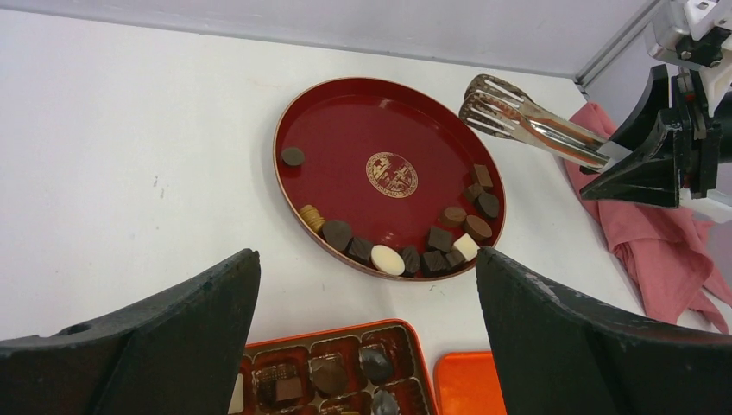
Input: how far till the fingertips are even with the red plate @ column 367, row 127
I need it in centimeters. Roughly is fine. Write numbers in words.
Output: Thirty-two centimetres.
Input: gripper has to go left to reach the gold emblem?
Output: No.
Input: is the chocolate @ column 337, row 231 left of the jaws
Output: Yes.
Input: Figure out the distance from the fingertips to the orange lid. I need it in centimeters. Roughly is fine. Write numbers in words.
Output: Twenty-eight centimetres.
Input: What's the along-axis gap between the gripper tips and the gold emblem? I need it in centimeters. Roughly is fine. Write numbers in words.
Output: Twenty-six centimetres.
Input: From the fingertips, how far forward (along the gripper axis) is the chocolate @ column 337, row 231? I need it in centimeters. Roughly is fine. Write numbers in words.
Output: Fifteen centimetres.
